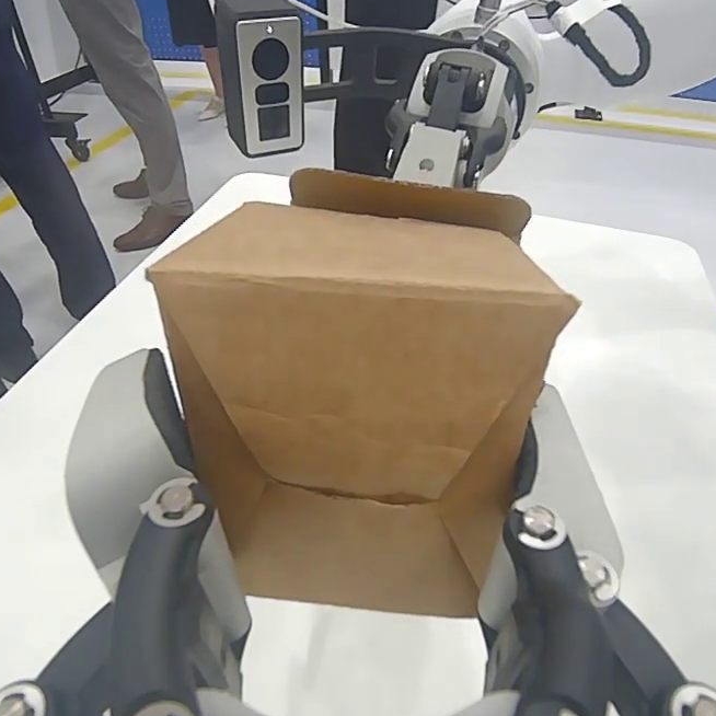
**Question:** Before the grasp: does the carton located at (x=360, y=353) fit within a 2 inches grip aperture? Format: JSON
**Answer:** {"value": false}

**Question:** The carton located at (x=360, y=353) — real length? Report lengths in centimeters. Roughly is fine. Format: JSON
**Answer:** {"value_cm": 10}

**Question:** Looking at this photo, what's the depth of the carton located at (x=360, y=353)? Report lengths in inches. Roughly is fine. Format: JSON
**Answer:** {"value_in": 4}

